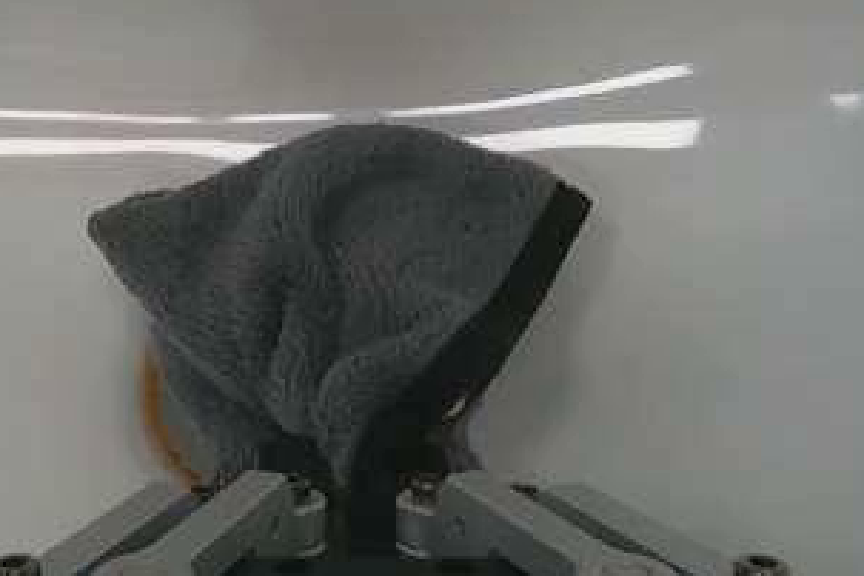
**will need to grip the dark grey towel @ (346, 280), how wide is it
Report lengths in metres. Tell me briefly.**
0.057 m

**How long is the dark grey towel @ (346, 280) from one end to the other? Report lengths in metres. Tell me briefly.**
Estimated 0.080 m.

